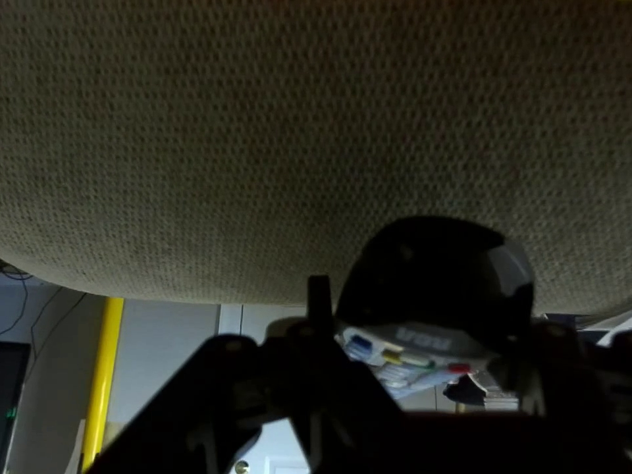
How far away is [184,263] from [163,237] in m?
0.019

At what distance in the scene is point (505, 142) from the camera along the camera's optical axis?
153mm

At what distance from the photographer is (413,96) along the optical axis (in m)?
0.145

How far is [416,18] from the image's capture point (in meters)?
0.133

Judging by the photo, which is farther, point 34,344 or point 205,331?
point 34,344

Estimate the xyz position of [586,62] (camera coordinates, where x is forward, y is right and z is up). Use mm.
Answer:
(136, 76, 49)

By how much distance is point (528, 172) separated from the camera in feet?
0.522

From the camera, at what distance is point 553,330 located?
0.408ft

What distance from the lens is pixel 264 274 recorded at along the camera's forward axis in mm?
219

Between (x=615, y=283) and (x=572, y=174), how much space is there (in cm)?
7.6

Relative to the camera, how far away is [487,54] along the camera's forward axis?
13.7cm

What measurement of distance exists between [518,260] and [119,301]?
5.507ft

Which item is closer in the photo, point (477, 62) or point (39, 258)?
point (477, 62)

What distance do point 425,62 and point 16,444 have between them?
2.747 m

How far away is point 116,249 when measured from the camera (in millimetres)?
209

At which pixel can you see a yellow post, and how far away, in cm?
(103, 381), 154.9 cm

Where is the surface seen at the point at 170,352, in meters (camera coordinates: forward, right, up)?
(2.024, -0.610, -0.486)

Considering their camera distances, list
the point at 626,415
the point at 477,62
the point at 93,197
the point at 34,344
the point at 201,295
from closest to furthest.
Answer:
the point at 626,415 → the point at 477,62 → the point at 93,197 → the point at 201,295 → the point at 34,344
